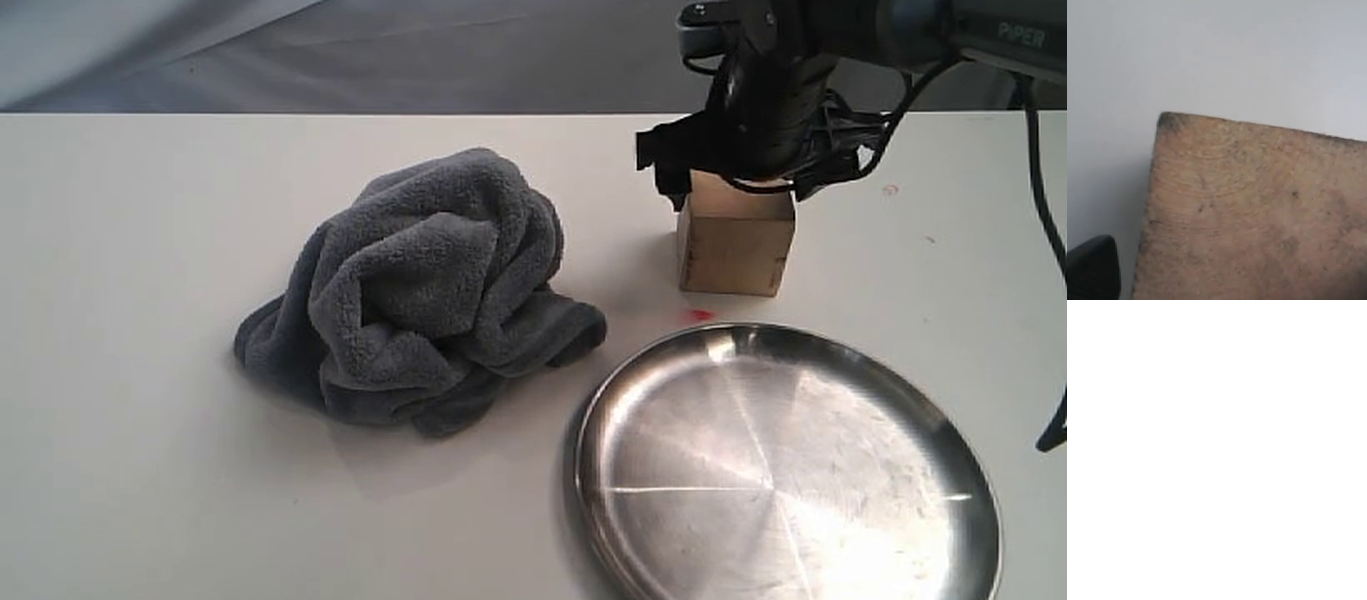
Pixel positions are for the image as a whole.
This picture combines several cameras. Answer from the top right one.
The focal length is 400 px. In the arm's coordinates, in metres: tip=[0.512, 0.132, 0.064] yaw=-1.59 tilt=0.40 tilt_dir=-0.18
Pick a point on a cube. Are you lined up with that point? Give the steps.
Cube: pixel (1269, 251)
Going straight down, the gripper lands at: (1262, 286)
Offset right in the picture ~ 0.000 m
Offset up in the picture ~ 0.013 m
Picture right, in the arm's axes = (cos(yaw), sin(yaw)) = (cos(-1.59), sin(-1.59)) = (-0.019, -1.000)
Picture up, in the arm's axes = (-sin(yaw), cos(yaw)) = (1.000, -0.019)
Move = offset right * picture right + offset up * picture up = 0.000 * (-0.019, -1.000) + 0.013 * (1.000, -0.019) = (0.013, 0.000) m
Goal = tip + move = (0.512, 0.132) + (0.013, 0.000) = (0.525, 0.132) m
Distance to move = sqrt(0.013**2 + 0.000**2) = 0.013 m
Lined up (within 0.02 m)? 0.013 < 0.02, so yes
